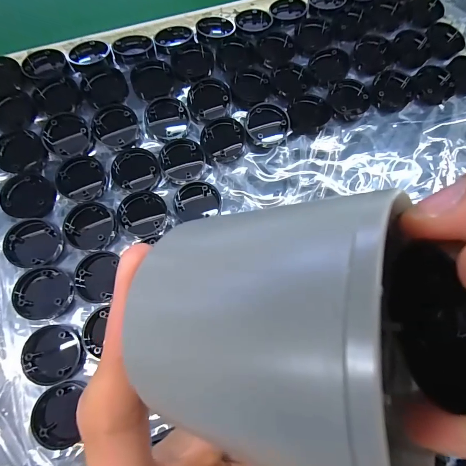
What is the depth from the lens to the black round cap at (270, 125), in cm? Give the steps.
Edges: (244, 126), (290, 126)
Physical size across the line of sight: about 3.2 cm
Size in the image = 290 - 244 = 46 px
Focal length: about 300 px
Depth = focal length * physical size / size in the image = 300 * 3.2 / 46 = 20.9 cm
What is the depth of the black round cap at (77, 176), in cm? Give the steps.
Edges: (55, 179), (106, 179)
Physical size across the line of sight: about 3.4 cm
Size in the image = 106 - 55 = 51 px
Depth = focal length * physical size / size in the image = 300 * 3.4 / 51 = 20.0 cm
